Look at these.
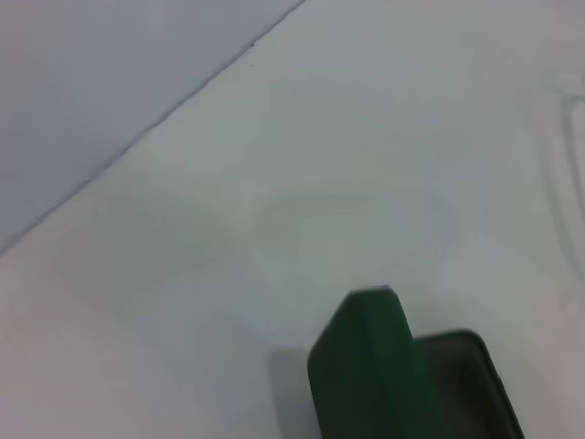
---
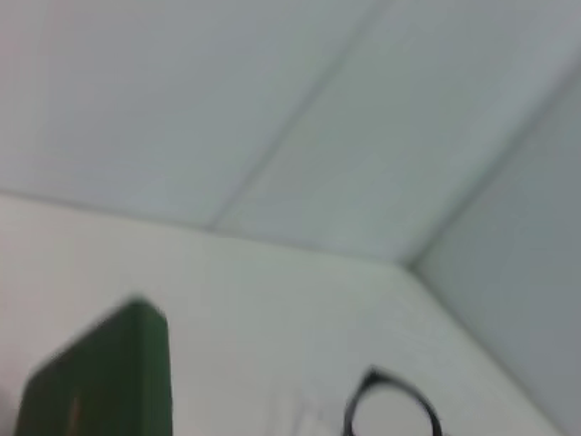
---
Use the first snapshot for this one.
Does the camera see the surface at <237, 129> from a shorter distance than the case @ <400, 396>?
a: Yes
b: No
b: No
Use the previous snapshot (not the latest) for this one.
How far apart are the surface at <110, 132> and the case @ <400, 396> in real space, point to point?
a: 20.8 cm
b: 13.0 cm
a: 20.8 cm
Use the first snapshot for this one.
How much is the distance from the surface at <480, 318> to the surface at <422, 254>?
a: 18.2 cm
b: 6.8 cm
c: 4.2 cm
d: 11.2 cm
c: 4.2 cm
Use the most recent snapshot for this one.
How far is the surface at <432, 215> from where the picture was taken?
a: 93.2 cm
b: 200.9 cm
a: 93.2 cm
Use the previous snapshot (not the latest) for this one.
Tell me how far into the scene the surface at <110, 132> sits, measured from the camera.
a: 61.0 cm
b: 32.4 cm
b: 32.4 cm
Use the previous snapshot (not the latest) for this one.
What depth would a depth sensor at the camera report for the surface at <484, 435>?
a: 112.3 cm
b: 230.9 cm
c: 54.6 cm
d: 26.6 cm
d: 26.6 cm
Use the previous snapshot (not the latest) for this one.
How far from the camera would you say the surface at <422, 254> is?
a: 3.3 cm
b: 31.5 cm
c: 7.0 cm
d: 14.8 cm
b: 31.5 cm
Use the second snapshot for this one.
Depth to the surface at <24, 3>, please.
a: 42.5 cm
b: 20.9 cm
a: 42.5 cm
